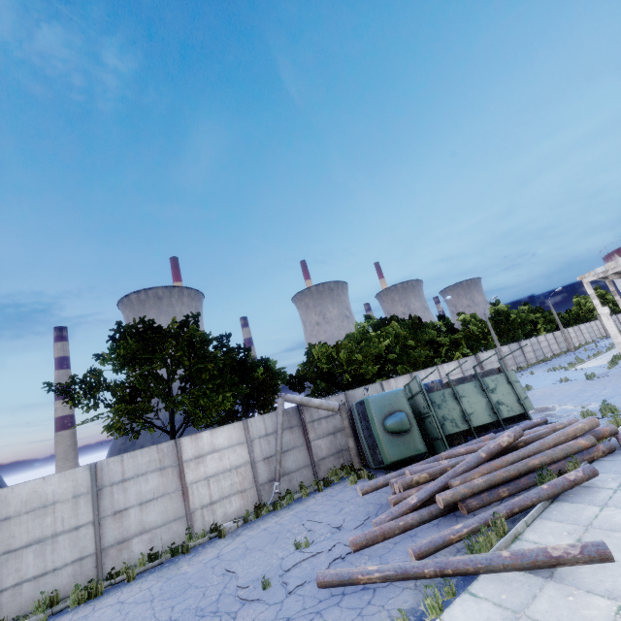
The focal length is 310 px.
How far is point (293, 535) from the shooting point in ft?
32.3

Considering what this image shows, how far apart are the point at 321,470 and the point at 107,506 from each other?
29.3 ft

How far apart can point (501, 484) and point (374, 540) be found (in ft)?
13.3

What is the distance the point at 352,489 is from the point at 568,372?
91.8ft

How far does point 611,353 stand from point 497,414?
101 feet

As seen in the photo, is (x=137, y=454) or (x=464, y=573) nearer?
(x=464, y=573)

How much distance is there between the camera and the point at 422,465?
10.0 metres

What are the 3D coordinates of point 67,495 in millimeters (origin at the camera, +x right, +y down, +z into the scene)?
(-8317, 6325, 10625)

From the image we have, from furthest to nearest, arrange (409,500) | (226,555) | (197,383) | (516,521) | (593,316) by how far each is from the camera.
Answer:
(593,316) → (197,383) → (226,555) → (409,500) → (516,521)

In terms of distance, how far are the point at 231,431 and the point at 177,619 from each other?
7.14 m

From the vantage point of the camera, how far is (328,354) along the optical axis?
21594 millimetres

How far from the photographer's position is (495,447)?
9.47 meters

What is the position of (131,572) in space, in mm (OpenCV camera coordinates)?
(-5658, 8295, 9812)

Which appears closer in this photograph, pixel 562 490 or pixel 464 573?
pixel 464 573

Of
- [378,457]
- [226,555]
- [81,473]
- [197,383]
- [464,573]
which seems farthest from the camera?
[197,383]

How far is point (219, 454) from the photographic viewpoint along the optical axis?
13453mm

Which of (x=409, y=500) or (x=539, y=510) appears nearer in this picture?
(x=539, y=510)

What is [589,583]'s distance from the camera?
16.6ft

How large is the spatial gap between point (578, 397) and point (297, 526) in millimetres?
17926

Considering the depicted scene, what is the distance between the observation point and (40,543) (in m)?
9.93

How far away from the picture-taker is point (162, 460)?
40.8ft

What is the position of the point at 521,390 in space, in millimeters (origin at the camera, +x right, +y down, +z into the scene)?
(10551, 4002, 15523)

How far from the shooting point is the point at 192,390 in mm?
15281
